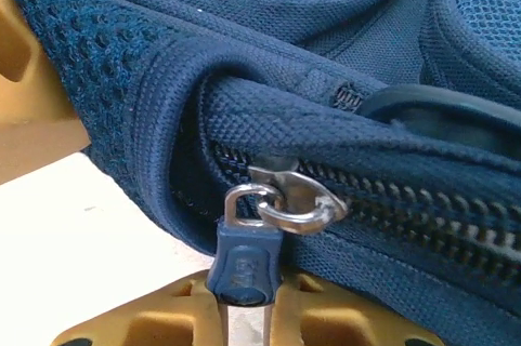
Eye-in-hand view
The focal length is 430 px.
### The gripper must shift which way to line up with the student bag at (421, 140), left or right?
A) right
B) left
A)

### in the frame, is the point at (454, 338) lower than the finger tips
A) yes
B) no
A)

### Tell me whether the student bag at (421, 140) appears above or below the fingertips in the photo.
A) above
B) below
A)

